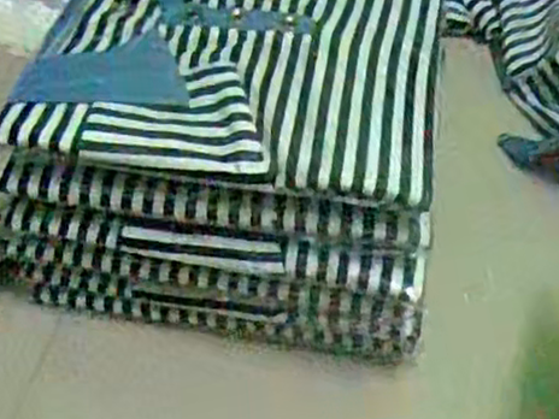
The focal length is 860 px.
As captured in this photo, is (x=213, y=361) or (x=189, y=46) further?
(x=213, y=361)

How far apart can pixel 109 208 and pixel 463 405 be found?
0.279 meters

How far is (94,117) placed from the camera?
0.527 meters

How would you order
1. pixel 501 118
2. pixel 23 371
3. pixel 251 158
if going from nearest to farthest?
pixel 251 158 → pixel 23 371 → pixel 501 118

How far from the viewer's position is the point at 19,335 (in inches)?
24.84

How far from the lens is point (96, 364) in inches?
25.30

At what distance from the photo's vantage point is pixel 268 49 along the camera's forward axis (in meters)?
0.567

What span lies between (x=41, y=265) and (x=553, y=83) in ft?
1.530

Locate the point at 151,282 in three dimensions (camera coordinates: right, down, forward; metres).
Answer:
(-0.087, 0.049, 0.579)

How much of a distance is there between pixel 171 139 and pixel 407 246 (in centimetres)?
15.6

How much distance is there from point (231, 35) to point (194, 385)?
0.260 metres

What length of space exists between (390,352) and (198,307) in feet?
0.434

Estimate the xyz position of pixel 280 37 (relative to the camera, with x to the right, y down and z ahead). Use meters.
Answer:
(0.000, -0.115, 0.569)

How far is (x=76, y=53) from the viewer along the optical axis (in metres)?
0.567

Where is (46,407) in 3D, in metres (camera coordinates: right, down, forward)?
(-0.174, 0.147, 0.646)

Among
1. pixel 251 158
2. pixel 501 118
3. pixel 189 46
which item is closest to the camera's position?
pixel 251 158

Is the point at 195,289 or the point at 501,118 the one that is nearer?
the point at 195,289

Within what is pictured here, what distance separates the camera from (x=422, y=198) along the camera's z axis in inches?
20.14

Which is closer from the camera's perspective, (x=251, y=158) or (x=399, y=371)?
(x=251, y=158)

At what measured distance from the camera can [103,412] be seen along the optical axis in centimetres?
65.1

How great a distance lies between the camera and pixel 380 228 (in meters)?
0.518

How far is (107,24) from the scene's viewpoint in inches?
23.21

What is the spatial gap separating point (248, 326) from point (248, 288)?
0.045 m
